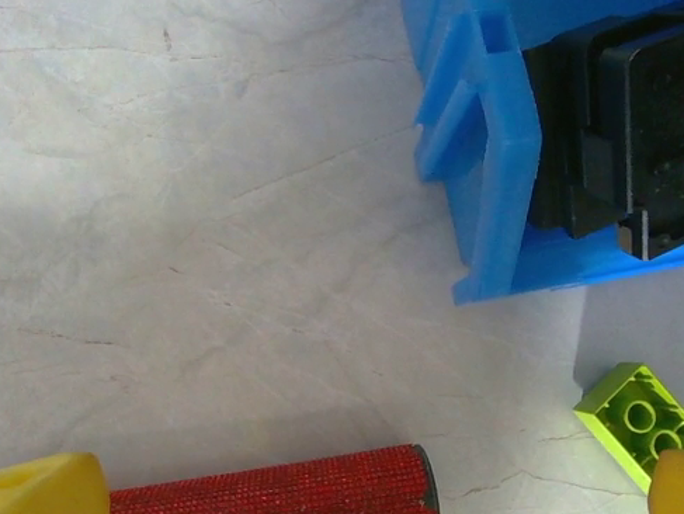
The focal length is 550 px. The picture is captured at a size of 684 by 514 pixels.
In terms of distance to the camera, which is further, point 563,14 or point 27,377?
point 563,14

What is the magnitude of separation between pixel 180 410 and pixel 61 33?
18.0cm

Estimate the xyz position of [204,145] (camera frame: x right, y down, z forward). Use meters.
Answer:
(-0.062, -0.050, 0.253)

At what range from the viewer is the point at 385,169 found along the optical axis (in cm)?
25.4

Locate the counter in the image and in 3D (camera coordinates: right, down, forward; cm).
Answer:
(142, 216), at (-8.7, -1.7, 24.7)

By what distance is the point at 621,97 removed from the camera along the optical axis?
132mm

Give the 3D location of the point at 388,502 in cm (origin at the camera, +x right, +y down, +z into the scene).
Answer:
(1.7, 8.9, 19.6)

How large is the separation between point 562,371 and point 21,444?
23.2 centimetres

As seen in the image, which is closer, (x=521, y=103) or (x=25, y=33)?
(x=521, y=103)

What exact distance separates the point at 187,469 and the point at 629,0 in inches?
11.88

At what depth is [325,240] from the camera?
248 mm

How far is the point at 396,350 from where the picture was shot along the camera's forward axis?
240 millimetres

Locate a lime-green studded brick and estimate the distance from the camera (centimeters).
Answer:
[645, 420], 22.0 centimeters

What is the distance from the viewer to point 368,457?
0.695 ft

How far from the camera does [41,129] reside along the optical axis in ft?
0.829

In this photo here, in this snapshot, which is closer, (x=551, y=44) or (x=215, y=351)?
(x=551, y=44)

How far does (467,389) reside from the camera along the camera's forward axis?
238 mm

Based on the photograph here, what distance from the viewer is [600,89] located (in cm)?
14.0

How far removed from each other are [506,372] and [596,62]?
0.142 meters
